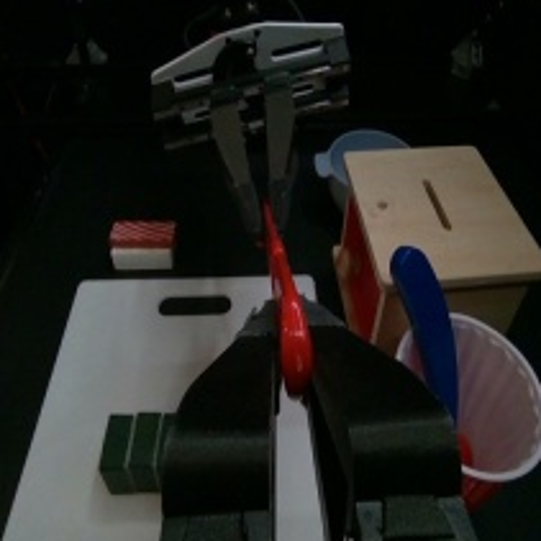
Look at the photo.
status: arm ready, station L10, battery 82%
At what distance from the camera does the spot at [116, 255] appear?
The spot at [116, 255] sits about 46.8 centimeters away.
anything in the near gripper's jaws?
a red, handle-like object
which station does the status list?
L10
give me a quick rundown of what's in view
A dark work surface with a white cutting board, some dark green blocks on it, and a red and white block or brush-like item behind it. On the right there's a wooden box with a slot in the top, a light blue bowl behind it, and a white and red cup with a blue-handled item in it. A gripper in the foreground and a second one opposite are both at a red object in the middle.
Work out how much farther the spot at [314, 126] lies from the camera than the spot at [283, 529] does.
Looks like 34.7 centimeters.
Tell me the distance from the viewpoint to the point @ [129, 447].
Depth: 30.9 centimeters.
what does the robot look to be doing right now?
It looks like a red utensil or tool is being passed between two grippers.
